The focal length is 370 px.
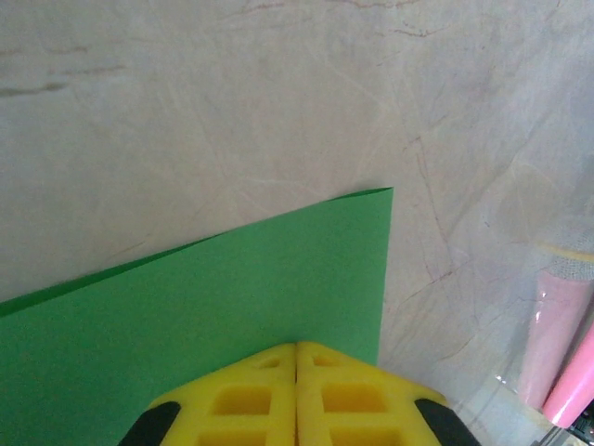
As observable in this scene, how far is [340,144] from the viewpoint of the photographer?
7.8 cm

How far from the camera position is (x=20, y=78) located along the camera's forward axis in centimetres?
4.4

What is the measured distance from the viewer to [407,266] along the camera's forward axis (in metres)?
0.111

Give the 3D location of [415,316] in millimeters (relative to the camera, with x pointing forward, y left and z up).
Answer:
(125, -42, -32)

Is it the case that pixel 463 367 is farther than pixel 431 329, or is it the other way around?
pixel 463 367

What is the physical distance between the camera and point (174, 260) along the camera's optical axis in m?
0.064

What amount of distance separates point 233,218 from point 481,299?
130 millimetres

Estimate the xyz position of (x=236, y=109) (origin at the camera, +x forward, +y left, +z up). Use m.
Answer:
(0.061, 0.009, 0.019)

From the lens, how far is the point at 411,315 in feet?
0.404

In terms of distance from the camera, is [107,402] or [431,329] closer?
[107,402]

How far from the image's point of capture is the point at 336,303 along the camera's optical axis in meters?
0.094

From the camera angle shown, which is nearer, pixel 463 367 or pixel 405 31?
pixel 405 31

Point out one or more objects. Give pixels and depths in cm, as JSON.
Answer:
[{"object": "flat paper", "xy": [214, 297], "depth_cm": 7.2}]

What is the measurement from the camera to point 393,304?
0.373 feet

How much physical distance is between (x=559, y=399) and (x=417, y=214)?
32.8 cm

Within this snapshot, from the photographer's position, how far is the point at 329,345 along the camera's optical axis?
99 mm

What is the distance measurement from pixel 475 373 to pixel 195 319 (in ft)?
0.564
